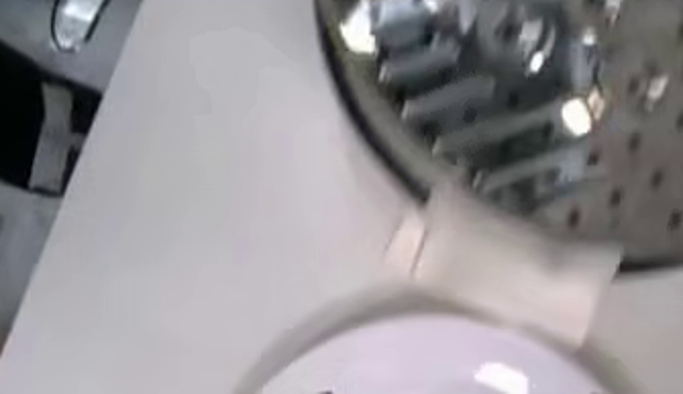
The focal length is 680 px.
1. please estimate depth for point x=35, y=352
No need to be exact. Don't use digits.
Forty-seven centimetres.
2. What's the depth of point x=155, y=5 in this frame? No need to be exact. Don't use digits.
Fifty-three centimetres.
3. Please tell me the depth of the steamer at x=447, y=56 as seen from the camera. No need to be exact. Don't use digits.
Thirty-five centimetres.
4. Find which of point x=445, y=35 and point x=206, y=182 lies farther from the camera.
Point x=206, y=182.
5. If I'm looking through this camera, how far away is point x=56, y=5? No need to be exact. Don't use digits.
One hundred seventeen centimetres.
